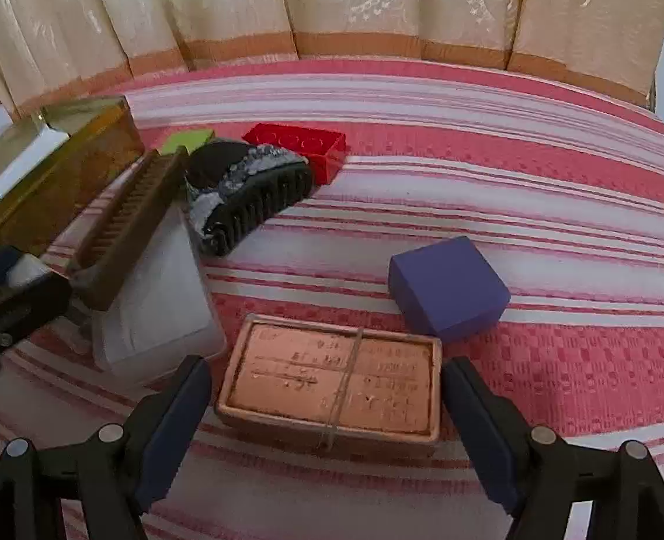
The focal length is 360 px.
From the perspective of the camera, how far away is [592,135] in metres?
0.259

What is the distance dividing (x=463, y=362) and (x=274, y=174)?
12.8 cm

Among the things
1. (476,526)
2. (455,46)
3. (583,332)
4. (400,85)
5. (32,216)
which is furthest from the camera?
(455,46)

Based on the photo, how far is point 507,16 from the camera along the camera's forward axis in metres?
0.308

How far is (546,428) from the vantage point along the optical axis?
0.072m

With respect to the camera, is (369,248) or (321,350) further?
(369,248)

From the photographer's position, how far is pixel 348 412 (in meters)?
0.104

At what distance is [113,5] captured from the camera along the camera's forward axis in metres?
0.308

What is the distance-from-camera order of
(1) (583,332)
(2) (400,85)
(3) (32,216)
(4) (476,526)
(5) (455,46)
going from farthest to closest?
(5) (455,46), (2) (400,85), (3) (32,216), (1) (583,332), (4) (476,526)

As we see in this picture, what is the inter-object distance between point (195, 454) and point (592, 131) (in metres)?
0.399

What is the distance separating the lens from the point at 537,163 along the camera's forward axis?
225mm

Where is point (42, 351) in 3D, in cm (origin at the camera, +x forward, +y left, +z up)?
(13.9, 15.1, -4.4)

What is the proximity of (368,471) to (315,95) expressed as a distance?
304 millimetres

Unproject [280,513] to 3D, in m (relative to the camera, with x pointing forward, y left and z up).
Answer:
(0.099, 0.017, -0.081)

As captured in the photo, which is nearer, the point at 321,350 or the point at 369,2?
the point at 321,350

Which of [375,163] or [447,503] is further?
[375,163]

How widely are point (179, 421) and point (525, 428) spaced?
91 mm

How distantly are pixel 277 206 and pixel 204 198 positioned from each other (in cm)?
4.1

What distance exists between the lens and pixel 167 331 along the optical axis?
0.123m

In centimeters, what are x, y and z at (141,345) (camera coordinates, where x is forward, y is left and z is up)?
(12.1, 7.3, -2.9)

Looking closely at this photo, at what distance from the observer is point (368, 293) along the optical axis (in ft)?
0.520

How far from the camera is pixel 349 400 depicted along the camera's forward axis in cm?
10.7

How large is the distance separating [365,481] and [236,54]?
46.5cm
